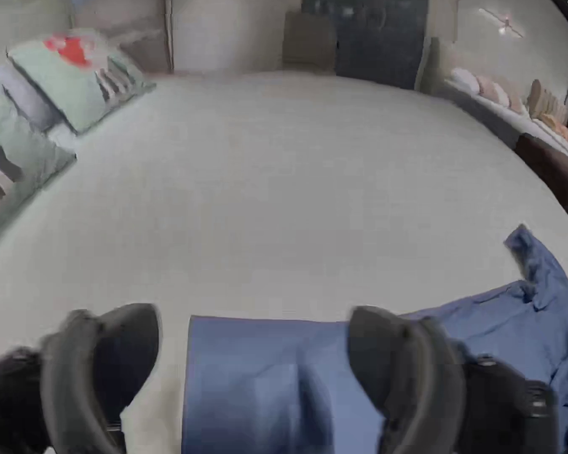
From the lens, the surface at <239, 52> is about 190.2 centimetres away.
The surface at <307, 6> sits 164.1 centimetres from the camera.
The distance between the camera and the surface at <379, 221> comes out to 31.2 centimetres.
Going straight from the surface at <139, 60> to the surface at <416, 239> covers 213.2 centimetres.
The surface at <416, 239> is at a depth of 29.6 centimetres.
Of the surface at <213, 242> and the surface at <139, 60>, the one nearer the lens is the surface at <213, 242>.
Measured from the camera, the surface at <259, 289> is 23.1 centimetres away.
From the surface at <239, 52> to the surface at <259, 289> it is 246.1 centimetres.
